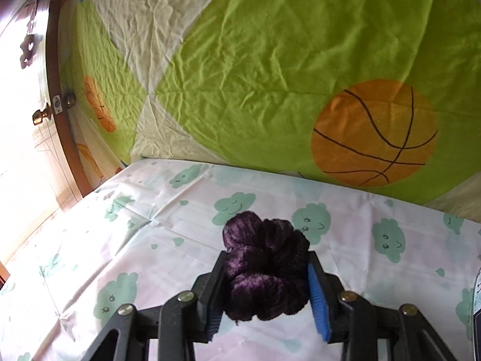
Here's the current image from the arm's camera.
the purple scrunchie at (267, 271) aperture needed: 0.043 m
depth at the bed sheet at (103, 244): 0.201 m
